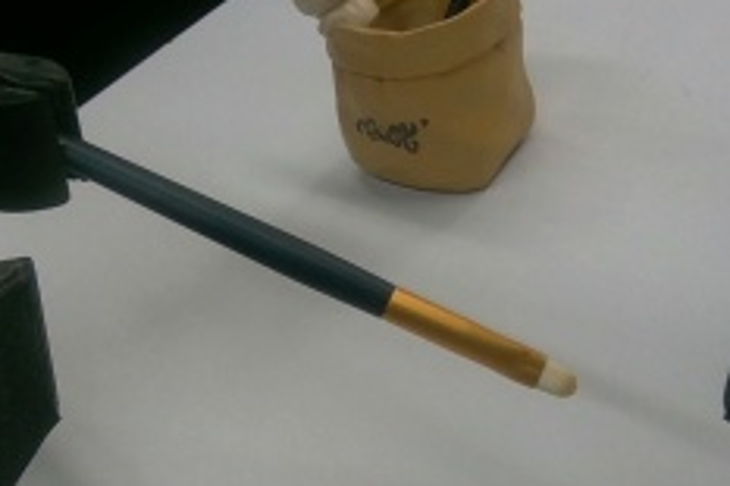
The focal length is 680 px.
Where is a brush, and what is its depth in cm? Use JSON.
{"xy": [305, 258], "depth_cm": 13.6}
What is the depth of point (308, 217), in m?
0.317
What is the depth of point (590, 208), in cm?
26.3
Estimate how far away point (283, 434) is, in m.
0.235
